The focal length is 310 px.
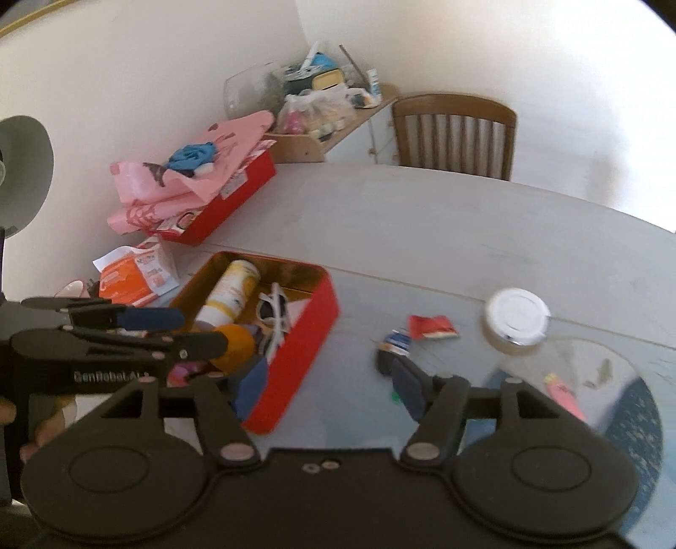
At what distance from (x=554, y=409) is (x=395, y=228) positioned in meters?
0.426

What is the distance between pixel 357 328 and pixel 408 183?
33.3 centimetres

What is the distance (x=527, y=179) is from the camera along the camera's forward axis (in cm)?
100.9

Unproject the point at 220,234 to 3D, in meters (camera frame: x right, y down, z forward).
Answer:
(-0.217, -0.104, 0.577)

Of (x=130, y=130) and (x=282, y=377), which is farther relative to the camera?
(x=130, y=130)

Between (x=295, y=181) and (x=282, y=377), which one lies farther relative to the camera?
(x=295, y=181)

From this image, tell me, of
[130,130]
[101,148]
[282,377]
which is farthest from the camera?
[130,130]

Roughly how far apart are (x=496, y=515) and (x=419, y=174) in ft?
2.008

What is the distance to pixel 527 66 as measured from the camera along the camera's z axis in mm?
705

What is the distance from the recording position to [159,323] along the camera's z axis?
0.220 m

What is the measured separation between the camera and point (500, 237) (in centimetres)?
40.9

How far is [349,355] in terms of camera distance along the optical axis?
0.337 metres

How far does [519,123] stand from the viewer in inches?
34.49

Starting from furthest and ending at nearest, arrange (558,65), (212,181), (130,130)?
(558,65), (130,130), (212,181)

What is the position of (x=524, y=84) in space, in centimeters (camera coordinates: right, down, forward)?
(66.3, -70.4, 75.9)

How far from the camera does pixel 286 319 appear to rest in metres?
0.364

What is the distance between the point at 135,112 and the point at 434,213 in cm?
68.8

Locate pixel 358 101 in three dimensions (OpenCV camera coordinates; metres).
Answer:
(0.084, -0.608, 0.894)

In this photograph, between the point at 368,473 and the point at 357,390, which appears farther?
the point at 357,390

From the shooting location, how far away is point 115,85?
46.8 centimetres

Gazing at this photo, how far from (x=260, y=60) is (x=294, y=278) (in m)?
0.876

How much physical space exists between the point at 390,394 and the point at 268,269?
0.723ft

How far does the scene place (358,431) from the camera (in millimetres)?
274
